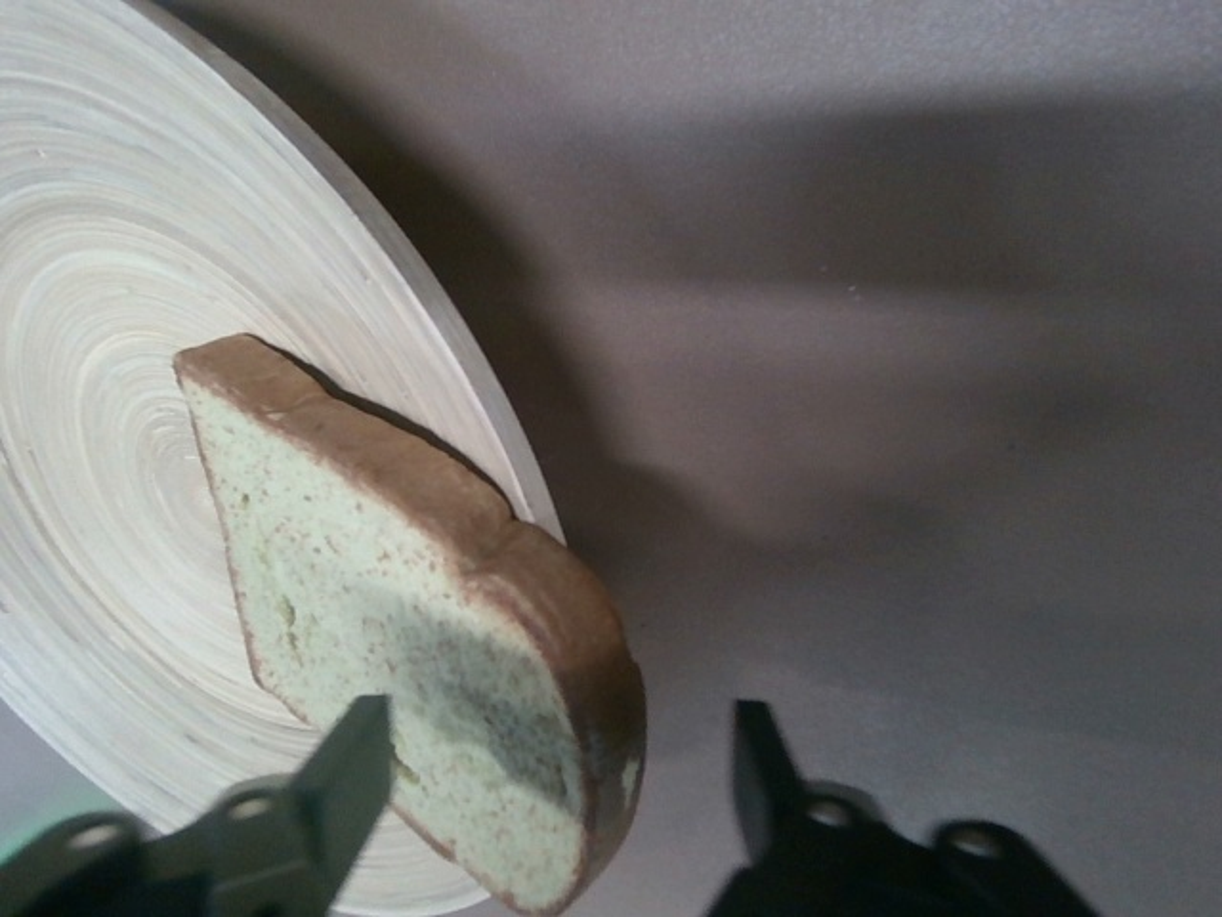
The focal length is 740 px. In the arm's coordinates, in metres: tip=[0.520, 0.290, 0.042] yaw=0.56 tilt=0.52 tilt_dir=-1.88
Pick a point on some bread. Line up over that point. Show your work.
Bread: at (382, 593)
Spot straight below the gripper: (567, 730)
Offset right in the image ≈ -0.039 m
Offset up in the image ≈ 0.032 m
Image right, in the arm's axes = (cos(yaw), sin(yaw)) = (cos(0.56), sin(0.56)) = (0.847, 0.531)
Image up, in the arm's axes = (-sin(yaw), cos(yaw)) = (-0.531, 0.847)
Move = offset right * image right + offset up * image up = -0.039 * (0.847, 0.531) + 0.032 * (-0.531, 0.847) = (-0.050, 0.006) m
Target = tip + move = (0.520, 0.290) + (-0.050, 0.006) = (0.470, 0.296) m
Length of the move = sqrt((-0.050)^2 + 0.006^2) = 0.050 m
Lined up before the move (within 0.02 m)? 0.050 >= 0.02, so no
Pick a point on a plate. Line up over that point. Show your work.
Plate: at (117, 383)
Spot straight below the gripper: (567, 730)
Offset right in the image ≈ -0.170 m
Offset up in the image ≈ 0.049 m
Image right, in the arm's axes = (cos(yaw), sin(yaw)) = (cos(0.56), sin(0.56)) = (0.847, 0.531)
Image up, in the arm's axes = (-sin(yaw), cos(yaw)) = (-0.531, 0.847)
Move = offset right * image right + offset up * image up = -0.170 * (0.847, 0.531) + 0.049 * (-0.531, 0.847) = (-0.170, -0.049) m
Target = tip + move = (0.520, 0.290) + (-0.170, -0.049) = (0.350, 0.241) m
Length of the move = sqrt((-0.170)^2 + (-0.049)^2) = 0.177 m
Lined up before the move (within 0.02 m)? 0.177 >= 0.02, so no
